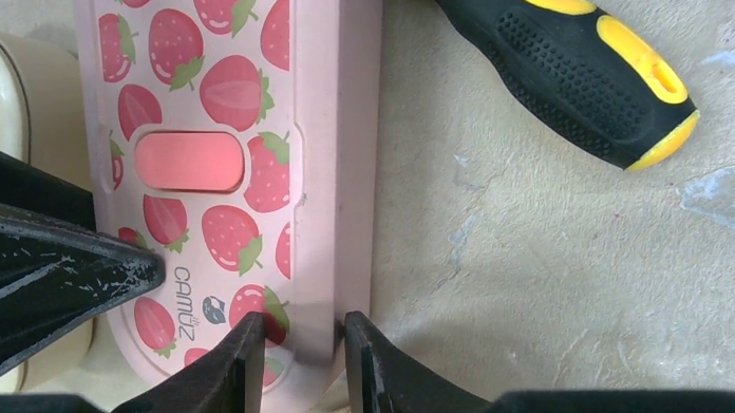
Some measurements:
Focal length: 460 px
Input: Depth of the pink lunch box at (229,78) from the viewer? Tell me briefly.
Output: Roughly 13.6 centimeters from the viewpoint.
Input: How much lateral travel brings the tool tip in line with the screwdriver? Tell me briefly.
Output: Looks like 7.1 centimeters to the right.
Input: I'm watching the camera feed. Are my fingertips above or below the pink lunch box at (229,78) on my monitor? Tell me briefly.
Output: In the 2D image, the fingertips are below the pink lunch box at (229,78).
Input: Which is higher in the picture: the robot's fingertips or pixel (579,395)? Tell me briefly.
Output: In the picture, the robot's fingertips appear higher than pixel (579,395).
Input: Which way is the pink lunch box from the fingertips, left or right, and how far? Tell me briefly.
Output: Approximately 2.2 centimeters to the left.
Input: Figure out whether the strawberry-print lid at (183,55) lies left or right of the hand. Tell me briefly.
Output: left
